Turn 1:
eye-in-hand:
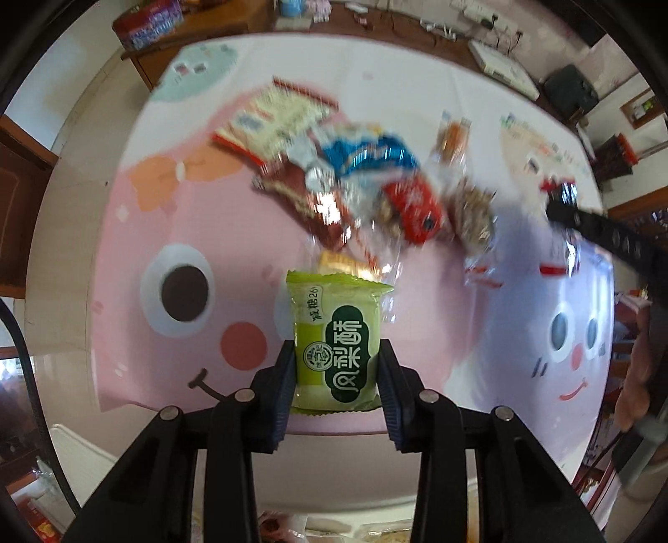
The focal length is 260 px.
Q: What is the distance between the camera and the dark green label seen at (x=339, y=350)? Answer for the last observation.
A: Approx. 10.4 centimetres
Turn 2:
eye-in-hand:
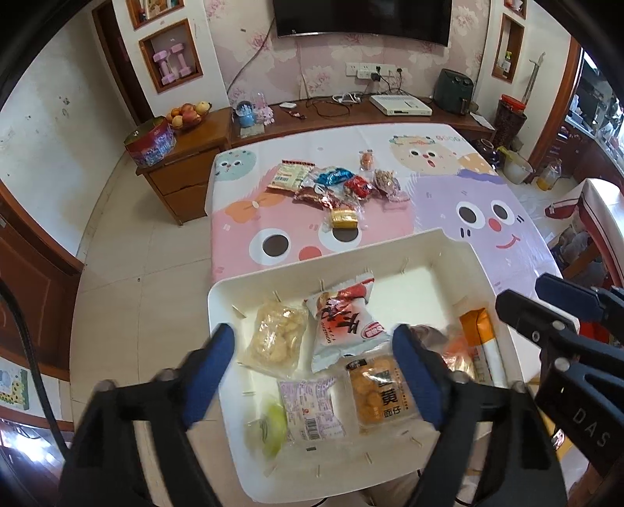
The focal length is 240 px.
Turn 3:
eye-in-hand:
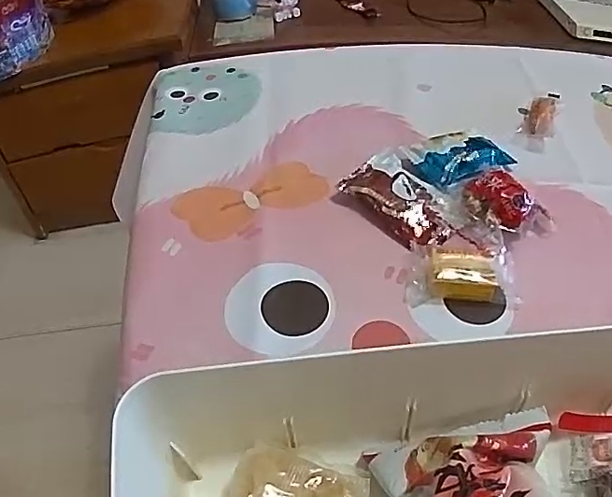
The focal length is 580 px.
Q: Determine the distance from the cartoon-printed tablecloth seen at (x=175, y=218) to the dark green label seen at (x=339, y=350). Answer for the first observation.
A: Approx. 16.1 centimetres
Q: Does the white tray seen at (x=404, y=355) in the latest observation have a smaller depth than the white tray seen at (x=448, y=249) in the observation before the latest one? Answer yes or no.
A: Yes
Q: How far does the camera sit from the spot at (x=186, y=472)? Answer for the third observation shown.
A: Approx. 26.7 centimetres
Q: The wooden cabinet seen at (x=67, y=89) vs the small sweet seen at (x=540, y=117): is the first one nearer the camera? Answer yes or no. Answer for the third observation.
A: No
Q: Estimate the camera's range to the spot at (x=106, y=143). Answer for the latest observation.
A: Approx. 115.7 centimetres
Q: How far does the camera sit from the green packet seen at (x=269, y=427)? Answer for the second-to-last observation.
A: Approx. 22.6 centimetres
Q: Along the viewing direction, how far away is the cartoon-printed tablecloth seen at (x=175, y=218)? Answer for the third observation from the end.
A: Approx. 16.8 centimetres
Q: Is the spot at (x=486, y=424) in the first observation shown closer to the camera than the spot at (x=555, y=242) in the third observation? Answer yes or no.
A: Yes
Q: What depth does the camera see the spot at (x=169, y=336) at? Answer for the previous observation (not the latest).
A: Approx. 95.9 centimetres
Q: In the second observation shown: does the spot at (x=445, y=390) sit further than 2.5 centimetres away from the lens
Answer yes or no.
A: Yes
